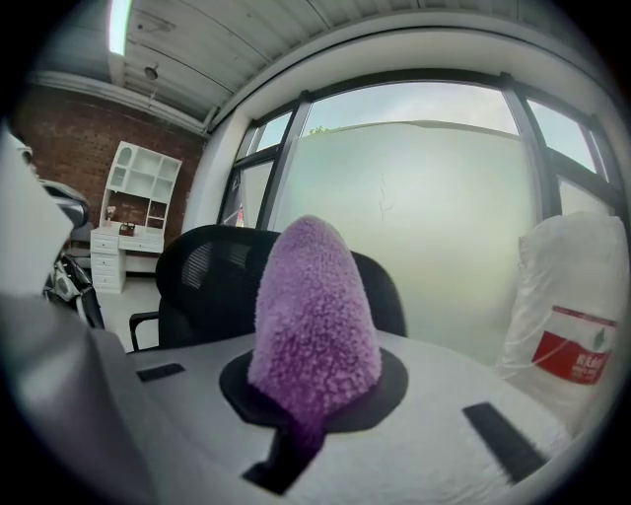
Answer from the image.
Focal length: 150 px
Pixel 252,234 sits 19.3 centimeters from the camera.
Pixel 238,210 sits 178.7 centimeters from the camera.
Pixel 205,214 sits 150.4 centimeters from the camera.
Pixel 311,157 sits 105.4 centimeters from the camera.
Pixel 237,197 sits 172.7 centimeters from the camera.
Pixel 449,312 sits 53.6 centimeters from the camera.
